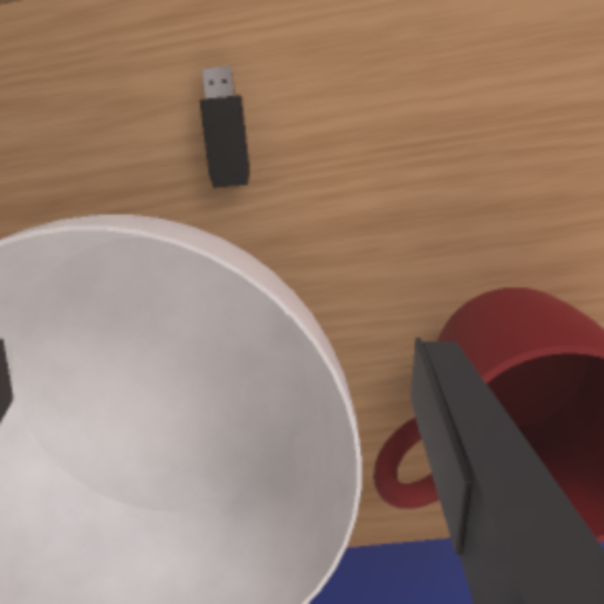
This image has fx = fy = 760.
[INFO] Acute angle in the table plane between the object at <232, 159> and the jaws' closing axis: 84°
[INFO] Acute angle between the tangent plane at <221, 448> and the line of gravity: 90°
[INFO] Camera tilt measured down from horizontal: 71°
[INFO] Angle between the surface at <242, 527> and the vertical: 25°
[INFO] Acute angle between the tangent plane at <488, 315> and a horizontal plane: 85°
